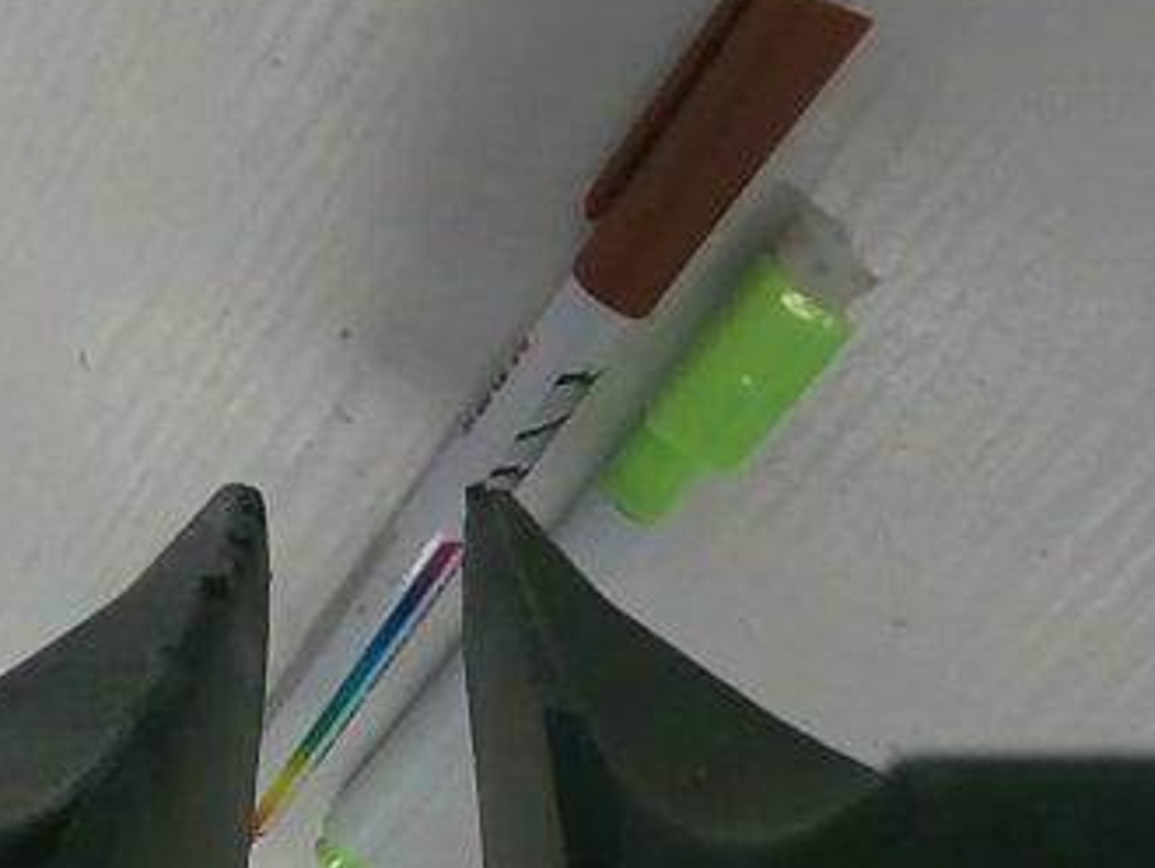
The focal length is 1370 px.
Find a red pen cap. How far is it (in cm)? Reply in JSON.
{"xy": [768, 54], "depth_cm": 14.9}
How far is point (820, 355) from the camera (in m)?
0.155
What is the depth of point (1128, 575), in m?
0.172
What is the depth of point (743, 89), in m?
0.150
